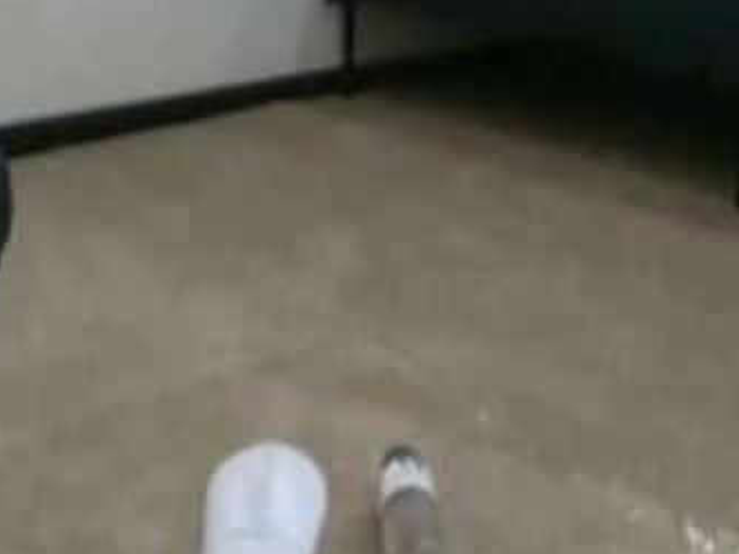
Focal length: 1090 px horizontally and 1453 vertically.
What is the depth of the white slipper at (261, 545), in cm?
95.6
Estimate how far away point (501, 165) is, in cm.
216.6
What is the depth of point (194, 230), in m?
1.711
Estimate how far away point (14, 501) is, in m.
1.000
